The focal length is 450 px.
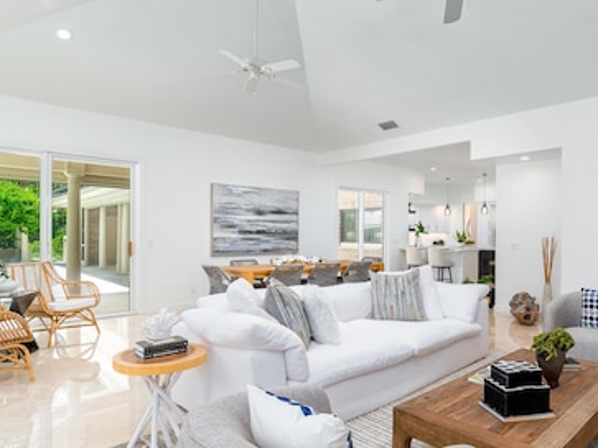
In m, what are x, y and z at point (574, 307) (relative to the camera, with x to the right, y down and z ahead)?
(2.49, 0.75, 3.79)

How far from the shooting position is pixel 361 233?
982 centimetres

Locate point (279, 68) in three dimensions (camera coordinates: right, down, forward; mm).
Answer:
(-165, -1514, 4503)

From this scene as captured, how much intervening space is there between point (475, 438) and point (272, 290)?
70.9 inches

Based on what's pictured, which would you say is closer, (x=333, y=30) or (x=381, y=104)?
(x=333, y=30)

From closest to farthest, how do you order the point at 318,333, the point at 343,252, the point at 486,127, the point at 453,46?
the point at 318,333 → the point at 453,46 → the point at 486,127 → the point at 343,252

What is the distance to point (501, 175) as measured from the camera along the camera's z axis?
661 centimetres

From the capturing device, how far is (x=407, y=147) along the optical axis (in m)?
7.06

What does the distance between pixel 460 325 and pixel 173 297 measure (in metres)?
4.81

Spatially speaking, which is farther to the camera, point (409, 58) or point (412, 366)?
point (409, 58)

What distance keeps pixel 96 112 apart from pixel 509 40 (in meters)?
5.35

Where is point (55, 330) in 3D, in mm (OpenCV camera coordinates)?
(-2553, 1138, 5170)

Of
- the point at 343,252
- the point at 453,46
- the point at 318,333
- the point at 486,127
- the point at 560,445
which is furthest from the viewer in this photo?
the point at 343,252

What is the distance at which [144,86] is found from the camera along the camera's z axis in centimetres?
617

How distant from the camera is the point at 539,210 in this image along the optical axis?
6184 mm

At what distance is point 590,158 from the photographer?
15.9ft

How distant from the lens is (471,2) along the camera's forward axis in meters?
4.21

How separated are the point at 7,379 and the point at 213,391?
2205mm

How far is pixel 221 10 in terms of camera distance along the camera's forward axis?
16.5ft

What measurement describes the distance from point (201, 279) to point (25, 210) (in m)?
2.54

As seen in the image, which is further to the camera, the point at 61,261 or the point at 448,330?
the point at 61,261

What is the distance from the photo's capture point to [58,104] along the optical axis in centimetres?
631

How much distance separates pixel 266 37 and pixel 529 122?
3414mm
